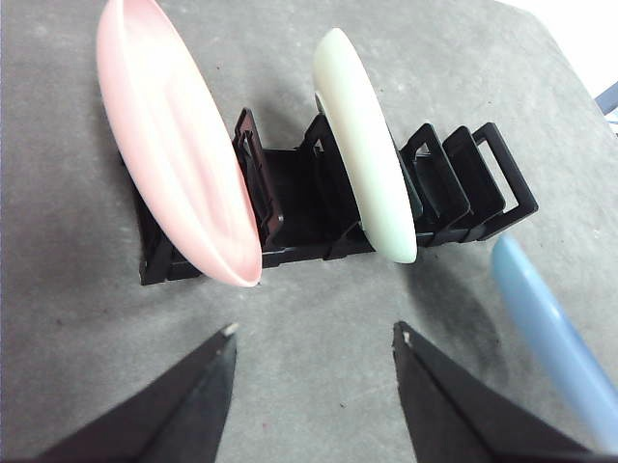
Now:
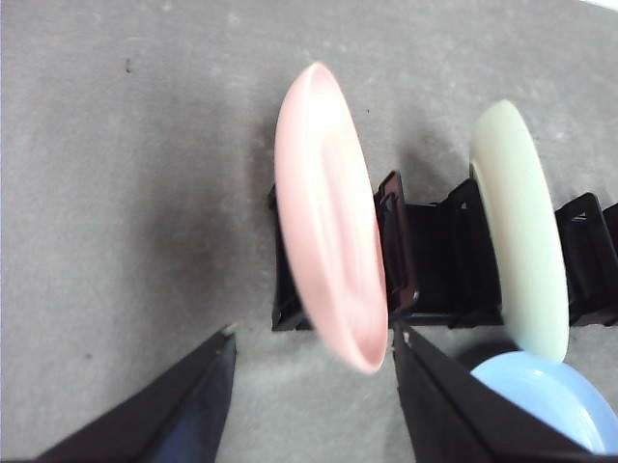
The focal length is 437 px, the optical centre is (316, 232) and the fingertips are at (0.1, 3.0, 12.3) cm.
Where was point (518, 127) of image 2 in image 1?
[348, 50]
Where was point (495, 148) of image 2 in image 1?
[332, 71]
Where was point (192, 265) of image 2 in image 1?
[36, 228]
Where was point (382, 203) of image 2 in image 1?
[240, 145]
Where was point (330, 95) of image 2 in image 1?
[163, 31]
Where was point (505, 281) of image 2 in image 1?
[359, 198]
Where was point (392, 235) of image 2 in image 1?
[255, 177]
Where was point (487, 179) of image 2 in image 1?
[329, 105]
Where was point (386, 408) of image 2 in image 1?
[274, 340]
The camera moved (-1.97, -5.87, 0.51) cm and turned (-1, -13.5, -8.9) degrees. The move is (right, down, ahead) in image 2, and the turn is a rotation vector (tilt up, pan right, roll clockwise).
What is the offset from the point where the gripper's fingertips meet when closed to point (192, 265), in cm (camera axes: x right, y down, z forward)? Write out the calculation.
In image 1: (36, 228)
Lens distortion: small
With the camera's turn undone = (36, 228) rotated by (1, 13.5, 8.9) degrees = (168, 190)
Shift in y = 190 − 265 = -75 px
Pixels from centre = 190 − 232 = -42 px
Depth = (focal length × move down − pixels from centre × move ahead) / shift = (437 × (-5.87) − (-42) × 0.51) / (-75) = (-2565.19 − (-21.42)) / (-75) = -2543.77 / (-75) = 33.9 cm
Right of the camera = (x − centre x) × depth / focal length = (192 − 316) × 33.9 / 437 = -9.6 cm
Down from the camera = (y − centre y) × depth / focal length = (265 − 232) × 33.9 / 437 = 2.6 cm
From the fingertips = (right, down, depth) − fingertips = (-9.6, 2.6, 33.9) − (0.1, 3.0, 12.3) = (-9.7, -0.4, 21.6) cm
Would the fingertips close on that exact spot? no
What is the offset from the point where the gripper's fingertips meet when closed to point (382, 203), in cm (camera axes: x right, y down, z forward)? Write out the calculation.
In image 1: (240, 145)
Lens distortion: small
With the camera's turn undone = (240, 145) rotated by (1, 13.5, 8.9) degrees = (358, 135)
Shift in y = 135 − 203 = -68 px
Pixels from centre = 135 − 232 = -97 px
Depth = (focal length × move down − pixels from centre × move ahead) / shift = (437 × (-5.87) − (-97) × 0.51) / (-68) = (-2565.19 − (-49.47)) / (-68) = -2515.72 / (-68) = 37.0 cm
Right of the camera = (x − centre x) × depth / focal length = (382 − 316) × 37.0 / 437 = 5.6 cm
Down from the camera = (y − centre y) × depth / focal length = (203 − 232) × 37.0 / 437 = -2.5 cm
From the fingertips = (right, down, depth) − fingertips = (5.6, -2.5, 37.0) − (0.1, 3.0, 12.3) = (5.5, -5.5, 24.7) cm
Would the fingertips close on that exact spot? no
